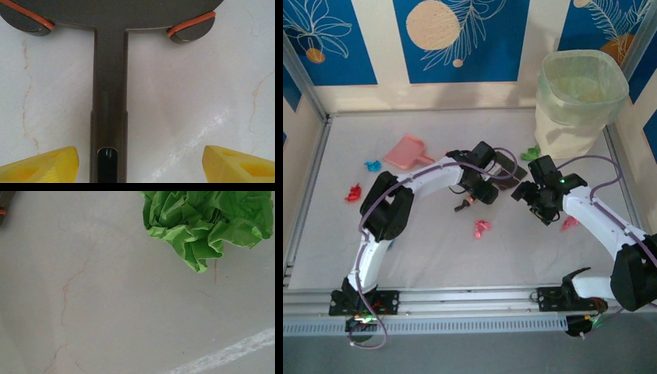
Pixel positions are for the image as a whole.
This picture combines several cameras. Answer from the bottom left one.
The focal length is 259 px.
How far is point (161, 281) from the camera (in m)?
0.163
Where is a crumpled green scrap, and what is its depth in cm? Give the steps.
Position in the image: (204, 206)
Opposite edges: (142, 216), (272, 209)
Size in the image = √((272 - 142)² + (216 - 209)²) = 130 px
Actual size ≈ 5.8 cm
Distance = focal length · actual size / size in the image = 259 · 5.8 / 130 = 11.6 cm
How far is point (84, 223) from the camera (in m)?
0.169
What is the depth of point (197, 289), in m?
0.157
